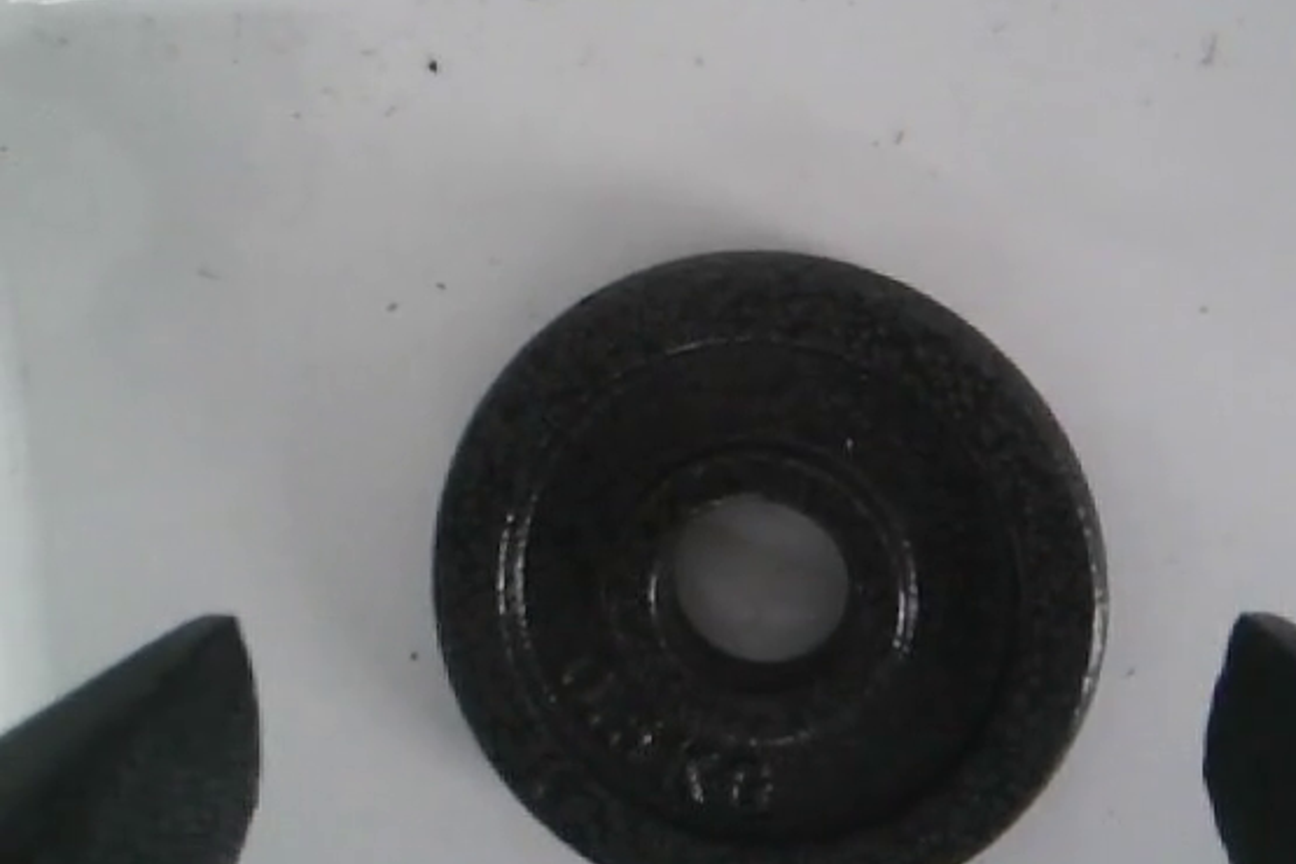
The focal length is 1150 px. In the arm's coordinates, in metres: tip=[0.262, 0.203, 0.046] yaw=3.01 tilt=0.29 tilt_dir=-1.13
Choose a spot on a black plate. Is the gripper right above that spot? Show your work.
Black plate: pixel (769, 580)
Where the gripper would land: (788, 565)
Offset right in the image ≈ -0.003 m
Offset up in the image ≈ -0.002 m
Image right, in the arm's axes = (cos(yaw), sin(yaw)) = (cos(3.01), sin(3.01)) = (-0.991, 0.131)
Image up, in the arm's axes = (-sin(yaw), cos(yaw)) = (-0.131, -0.991)
Move = offset right × image right + offset up × image up = -0.003 × (-0.991, 0.131) + (-0.002) × (-0.131, -0.991) = (0.003, 0.002) m
Goal = tip + move = (0.262, 0.203) + (0.003, 0.002) = (0.265, 0.205) m
Length of the move = √(0.003² + 0.002²) = 0.004 m
Lined up (within 0.02 m)? 0.004 < 0.02, so yes
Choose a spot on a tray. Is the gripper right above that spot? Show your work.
Tray: pixel (1168, 110)
Where the gripper would land: (788, 565)
Offset right in the image ≈ 0.050 m
Offset up in the image ≈ 0.065 m
Image right, in the arm's axes = (cos(yaw), sin(yaw)) = (cos(3.01), sin(3.01)) = (-0.991, 0.131)
Image up, in the arm's axes = (-sin(yaw), cos(yaw)) = (-0.131, -0.991)
Move = offset right × image right + offset up × image up = 0.050 × (-0.991, 0.131) + 0.065 × (-0.131, -0.991) = (-0.058, -0.058) m
Goal = tip + move = (0.262, 0.203) + (-0.058, -0.058) = (0.204, 0.145) m
Length of the move = √((-0.058)² + (-0.058)²) = 0.082 m
Lined up (within 0.02 m)? 0.082 ≥ 0.02, so no
